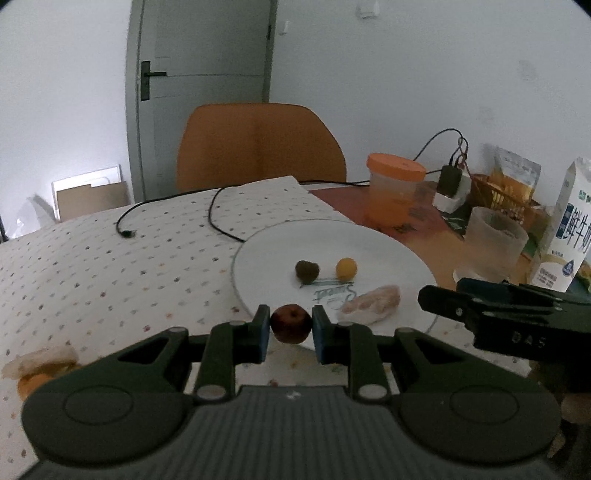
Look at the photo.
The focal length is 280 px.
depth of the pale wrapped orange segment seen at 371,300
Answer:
About 9.6 inches.
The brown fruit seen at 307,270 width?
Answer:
About 1.0 inches.
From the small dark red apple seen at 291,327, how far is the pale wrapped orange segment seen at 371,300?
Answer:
About 5.1 inches.
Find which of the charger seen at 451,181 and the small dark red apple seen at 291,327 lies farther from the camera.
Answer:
The charger.
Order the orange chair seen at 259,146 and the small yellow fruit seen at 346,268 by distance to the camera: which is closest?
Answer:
The small yellow fruit.
